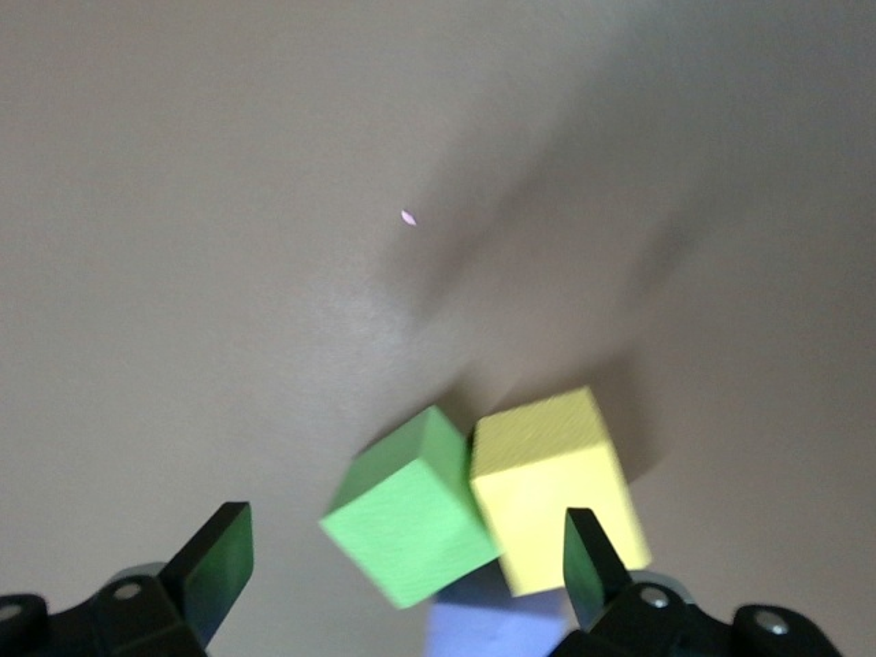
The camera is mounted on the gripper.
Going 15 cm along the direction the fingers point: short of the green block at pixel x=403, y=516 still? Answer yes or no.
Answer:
no
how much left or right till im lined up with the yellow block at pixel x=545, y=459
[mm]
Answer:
54 mm right
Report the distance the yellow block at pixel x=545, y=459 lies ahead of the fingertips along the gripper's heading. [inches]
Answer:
2.4 in
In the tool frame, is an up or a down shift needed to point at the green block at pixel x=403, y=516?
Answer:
down
